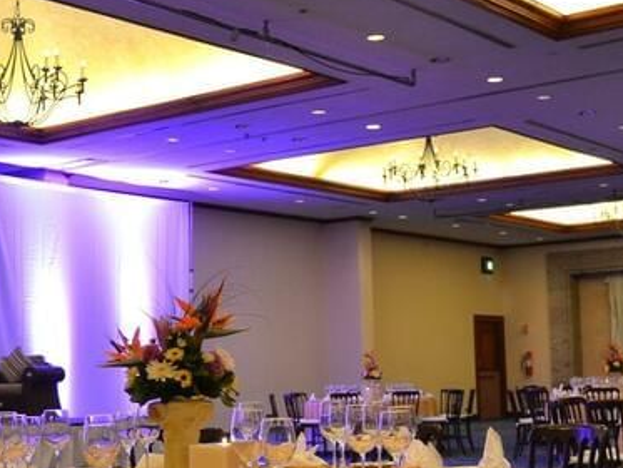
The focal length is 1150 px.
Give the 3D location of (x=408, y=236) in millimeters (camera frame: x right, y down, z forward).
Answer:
(1758, 48, 20977)

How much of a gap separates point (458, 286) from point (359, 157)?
7.08 m

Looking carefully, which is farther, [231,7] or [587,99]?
[587,99]

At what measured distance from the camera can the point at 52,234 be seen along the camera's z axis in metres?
14.6

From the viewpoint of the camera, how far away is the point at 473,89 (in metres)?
10.5

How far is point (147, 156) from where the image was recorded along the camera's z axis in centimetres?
1331

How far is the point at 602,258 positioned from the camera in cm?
2237

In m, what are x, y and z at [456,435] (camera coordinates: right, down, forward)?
(1.97, 2.73, 15.56)

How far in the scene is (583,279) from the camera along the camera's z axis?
23057mm

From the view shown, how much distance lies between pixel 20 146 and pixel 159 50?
7.38ft

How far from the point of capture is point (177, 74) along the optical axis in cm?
1149

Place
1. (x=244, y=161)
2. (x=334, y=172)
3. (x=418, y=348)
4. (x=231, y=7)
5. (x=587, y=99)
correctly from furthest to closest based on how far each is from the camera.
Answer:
1. (x=418, y=348)
2. (x=334, y=172)
3. (x=244, y=161)
4. (x=587, y=99)
5. (x=231, y=7)

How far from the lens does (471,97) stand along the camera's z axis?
35.5 ft

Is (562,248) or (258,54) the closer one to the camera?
(258,54)

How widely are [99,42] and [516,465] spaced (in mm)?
6496

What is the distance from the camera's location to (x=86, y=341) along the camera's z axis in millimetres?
15163

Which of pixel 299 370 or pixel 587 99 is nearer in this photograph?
pixel 587 99

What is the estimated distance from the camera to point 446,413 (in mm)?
15830

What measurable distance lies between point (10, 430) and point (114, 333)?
11.9 metres

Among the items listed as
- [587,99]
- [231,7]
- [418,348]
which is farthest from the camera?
[418,348]

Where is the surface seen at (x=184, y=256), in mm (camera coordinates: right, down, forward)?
(-1837, 327, 16541)

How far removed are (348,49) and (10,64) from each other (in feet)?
10.5

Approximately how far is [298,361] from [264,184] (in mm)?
4271
